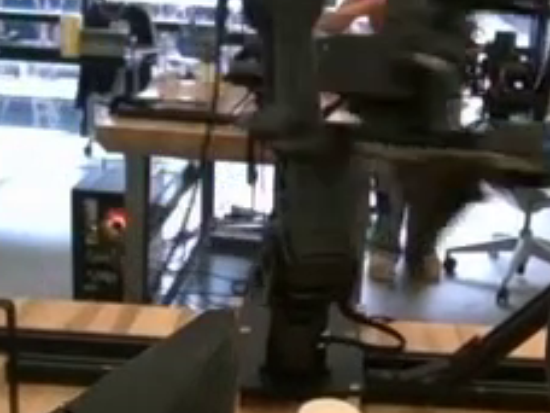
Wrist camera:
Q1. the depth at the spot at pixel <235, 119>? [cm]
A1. 209 cm.

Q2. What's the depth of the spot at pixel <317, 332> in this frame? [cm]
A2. 70 cm.

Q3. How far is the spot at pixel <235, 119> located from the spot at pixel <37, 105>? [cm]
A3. Straight line: 260 cm.

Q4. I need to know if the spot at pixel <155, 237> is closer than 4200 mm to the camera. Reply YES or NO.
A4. YES

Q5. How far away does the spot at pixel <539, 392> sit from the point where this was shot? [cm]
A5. The spot at pixel <539, 392> sits about 70 cm away.

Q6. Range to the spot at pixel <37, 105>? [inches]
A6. Its depth is about 172 in.

